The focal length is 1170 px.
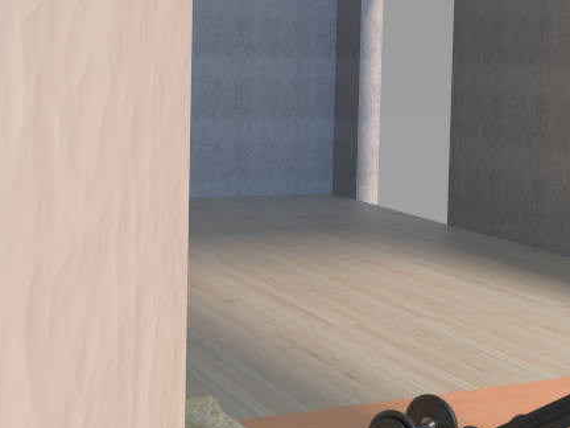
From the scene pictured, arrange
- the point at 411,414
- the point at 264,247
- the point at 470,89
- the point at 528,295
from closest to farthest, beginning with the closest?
the point at 411,414 < the point at 528,295 < the point at 264,247 < the point at 470,89

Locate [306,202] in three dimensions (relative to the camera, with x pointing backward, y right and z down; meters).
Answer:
(-9.17, 0.17, -0.09)

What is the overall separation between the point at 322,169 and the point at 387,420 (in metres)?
6.59

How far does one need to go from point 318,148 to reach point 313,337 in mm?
5004

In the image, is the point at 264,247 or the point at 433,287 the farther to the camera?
the point at 264,247

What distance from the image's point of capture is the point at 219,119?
9370mm

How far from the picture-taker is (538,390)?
408 cm

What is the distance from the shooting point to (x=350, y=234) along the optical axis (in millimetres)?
7592

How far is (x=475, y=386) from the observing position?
414cm

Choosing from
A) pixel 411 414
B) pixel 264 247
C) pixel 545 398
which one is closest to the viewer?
pixel 411 414

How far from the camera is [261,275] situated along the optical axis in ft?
20.2

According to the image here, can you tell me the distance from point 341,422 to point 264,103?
19.6 ft

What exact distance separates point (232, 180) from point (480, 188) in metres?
2.48

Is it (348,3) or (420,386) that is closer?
(420,386)

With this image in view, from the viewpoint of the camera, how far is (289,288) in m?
5.83

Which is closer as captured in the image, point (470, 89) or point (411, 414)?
point (411, 414)

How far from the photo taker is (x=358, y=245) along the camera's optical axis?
23.5 ft

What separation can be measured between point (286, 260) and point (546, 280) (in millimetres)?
1455

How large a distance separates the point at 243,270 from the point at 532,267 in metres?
1.60

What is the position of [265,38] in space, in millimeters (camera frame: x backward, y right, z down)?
(-9425, -156, -1408)

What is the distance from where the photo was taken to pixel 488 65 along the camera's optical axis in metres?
7.53

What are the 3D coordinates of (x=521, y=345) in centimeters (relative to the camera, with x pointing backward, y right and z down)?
(-472, 96, 53)

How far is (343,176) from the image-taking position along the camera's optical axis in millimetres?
9616
